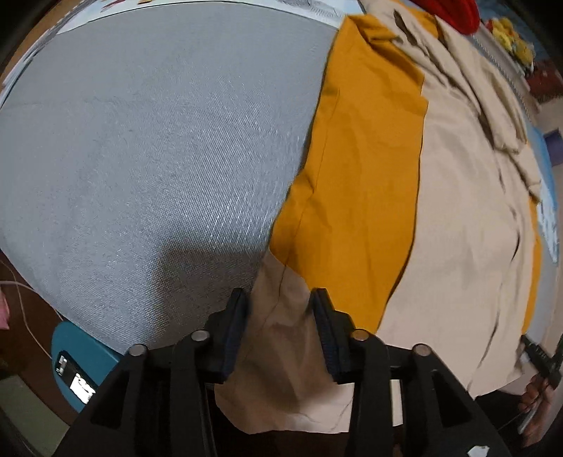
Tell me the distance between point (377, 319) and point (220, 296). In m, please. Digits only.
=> 0.110
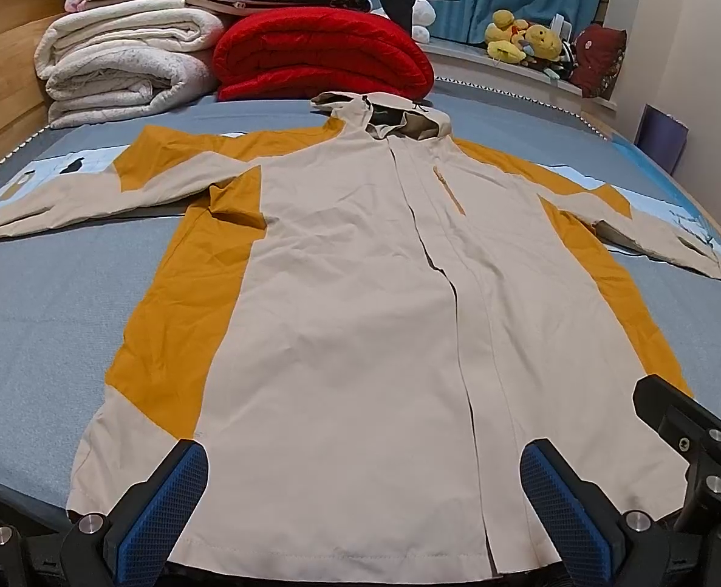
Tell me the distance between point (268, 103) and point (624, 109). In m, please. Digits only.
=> 1.481
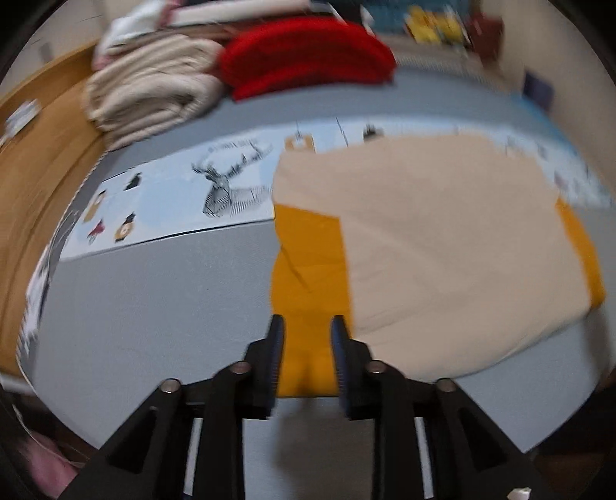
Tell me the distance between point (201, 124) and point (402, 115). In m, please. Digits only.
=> 0.606
